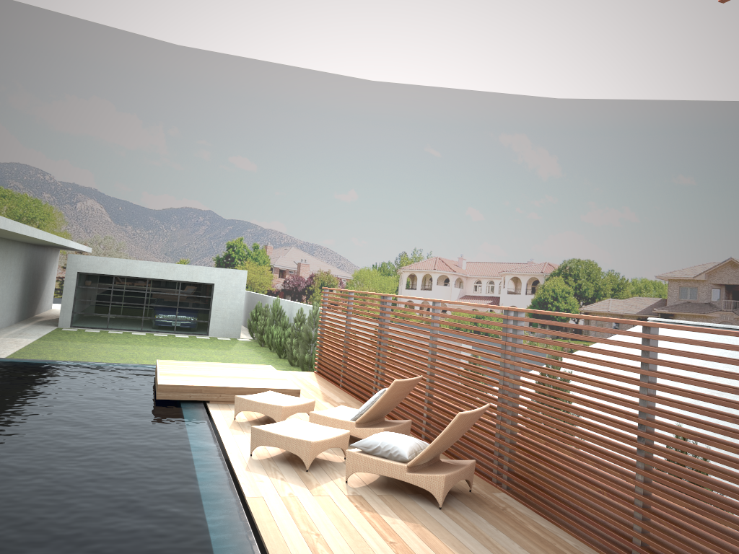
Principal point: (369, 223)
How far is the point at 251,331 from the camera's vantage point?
25.2 m

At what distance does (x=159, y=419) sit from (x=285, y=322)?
12.7 metres

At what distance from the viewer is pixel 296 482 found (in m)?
5.78

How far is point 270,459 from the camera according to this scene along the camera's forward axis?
6.42m

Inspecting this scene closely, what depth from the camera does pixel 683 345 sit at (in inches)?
544

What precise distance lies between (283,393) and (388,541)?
4.87m

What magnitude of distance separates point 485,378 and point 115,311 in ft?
69.6

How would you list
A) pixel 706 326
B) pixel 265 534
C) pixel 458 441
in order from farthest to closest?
pixel 706 326, pixel 458 441, pixel 265 534

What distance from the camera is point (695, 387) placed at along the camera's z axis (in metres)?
11.6

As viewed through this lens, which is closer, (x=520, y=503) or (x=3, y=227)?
(x=520, y=503)

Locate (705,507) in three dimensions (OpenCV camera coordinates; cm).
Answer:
(211, 178, 400)

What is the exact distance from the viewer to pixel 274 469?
6.09 m

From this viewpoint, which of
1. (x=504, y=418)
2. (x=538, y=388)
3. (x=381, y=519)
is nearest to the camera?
(x=381, y=519)

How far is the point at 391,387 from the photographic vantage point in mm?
7036

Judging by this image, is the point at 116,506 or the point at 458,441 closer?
the point at 116,506

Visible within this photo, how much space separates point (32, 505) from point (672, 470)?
4522mm

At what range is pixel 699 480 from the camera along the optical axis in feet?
13.1

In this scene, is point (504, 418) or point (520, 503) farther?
point (504, 418)

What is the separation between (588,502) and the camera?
16.5 feet

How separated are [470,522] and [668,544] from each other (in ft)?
4.93

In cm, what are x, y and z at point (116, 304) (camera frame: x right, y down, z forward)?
(-983, 316, 2478)

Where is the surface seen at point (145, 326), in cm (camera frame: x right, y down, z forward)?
(-881, 405, 2507)

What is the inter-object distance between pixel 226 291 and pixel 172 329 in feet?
8.43
